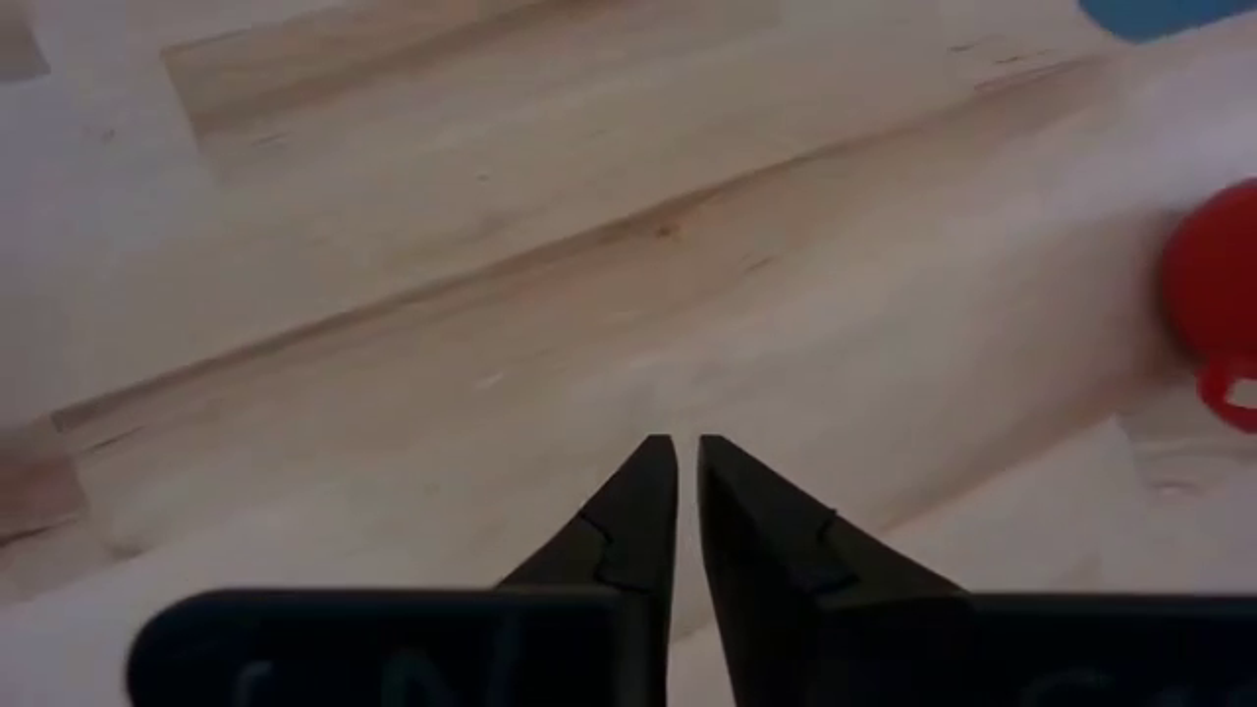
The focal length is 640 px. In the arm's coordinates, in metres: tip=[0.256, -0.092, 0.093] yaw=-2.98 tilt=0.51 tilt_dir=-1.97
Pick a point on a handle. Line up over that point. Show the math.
Handle: at (1228, 370)
Going straight down, the gripper lands at: (574, 440)
Offset right in the image ≈ 0.240 m
Offset up in the image ≈ 0.025 m
Image right, in the arm's axes = (cos(yaw), sin(yaw)) = (cos(-2.98), sin(-2.98)) = (-0.987, -0.161)
Image up, in the arm's axes = (-sin(yaw), cos(yaw)) = (0.161, -0.987)
Move = offset right × image right + offset up × image up = 0.240 × (-0.987, -0.161) + 0.025 × (0.161, -0.987) = (-0.233, -0.063) m
Target = tip + move = (0.256, -0.092) + (-0.233, -0.063) = (0.023, -0.155) m
Length of the move = √((-0.233)² + (-0.063)²) = 0.241 m
Lined up to begin with (within 0.02 m)? 0.241 ≥ 0.02, so no
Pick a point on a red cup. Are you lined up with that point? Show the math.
Red cup: at (1210, 252)
Going straight down, the gripper lands at: (574, 440)
Offset right in the image ≈ 0.238 m
Offset up in the image ≈ 0.070 m
Image right, in the arm's axes = (cos(yaw), sin(yaw)) = (cos(-2.98), sin(-2.98)) = (-0.987, -0.161)
Image up, in the arm's axes = (-sin(yaw), cos(yaw)) = (0.161, -0.987)
Move = offset right × image right + offset up × image up = 0.238 × (-0.987, -0.161) + 0.070 × (0.161, -0.987) = (-0.224, -0.107) m
Target = tip + move = (0.256, -0.092) + (-0.224, -0.107) = (0.032, -0.199) m
Length of the move = √((-0.224)² + (-0.107)²) = 0.248 m
Lined up (within 0.02 m)? 0.248 ≥ 0.02, so no
